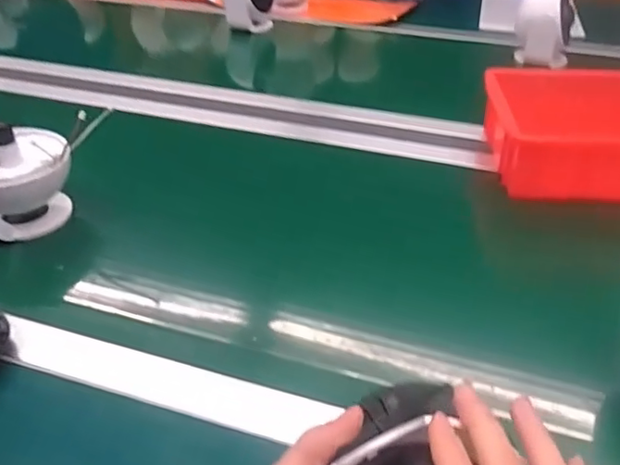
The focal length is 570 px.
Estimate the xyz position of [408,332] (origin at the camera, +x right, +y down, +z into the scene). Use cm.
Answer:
(13.7, 13.8, 79.2)

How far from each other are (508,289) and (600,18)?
0.761 metres

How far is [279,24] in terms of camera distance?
1.230 metres

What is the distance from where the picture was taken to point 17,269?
60.8cm

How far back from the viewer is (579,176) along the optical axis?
643 mm

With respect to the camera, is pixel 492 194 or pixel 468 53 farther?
pixel 468 53

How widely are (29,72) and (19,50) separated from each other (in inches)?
15.34

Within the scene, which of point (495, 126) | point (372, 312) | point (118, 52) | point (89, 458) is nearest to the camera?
point (89, 458)

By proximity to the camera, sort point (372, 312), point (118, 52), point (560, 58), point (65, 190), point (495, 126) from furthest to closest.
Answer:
point (118, 52) → point (560, 58) → point (372, 312) → point (495, 126) → point (65, 190)

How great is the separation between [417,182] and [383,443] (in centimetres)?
54.3

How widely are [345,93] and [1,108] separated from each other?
0.813 meters

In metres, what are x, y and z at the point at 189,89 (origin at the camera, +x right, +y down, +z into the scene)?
(-0.255, -0.304, 1.231)

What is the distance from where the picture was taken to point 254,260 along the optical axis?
0.763 m

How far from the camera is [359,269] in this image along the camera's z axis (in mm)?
786

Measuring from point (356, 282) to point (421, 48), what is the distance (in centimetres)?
63.8

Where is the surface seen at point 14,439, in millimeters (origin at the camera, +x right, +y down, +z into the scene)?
(-210, 147, 425)

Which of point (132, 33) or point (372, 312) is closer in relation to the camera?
point (372, 312)

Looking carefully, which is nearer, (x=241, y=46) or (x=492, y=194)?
(x=492, y=194)

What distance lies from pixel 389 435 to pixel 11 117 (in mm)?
1114

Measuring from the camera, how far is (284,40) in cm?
126.3

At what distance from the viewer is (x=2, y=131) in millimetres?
585

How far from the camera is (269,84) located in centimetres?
130.0

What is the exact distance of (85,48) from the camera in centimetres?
151.6
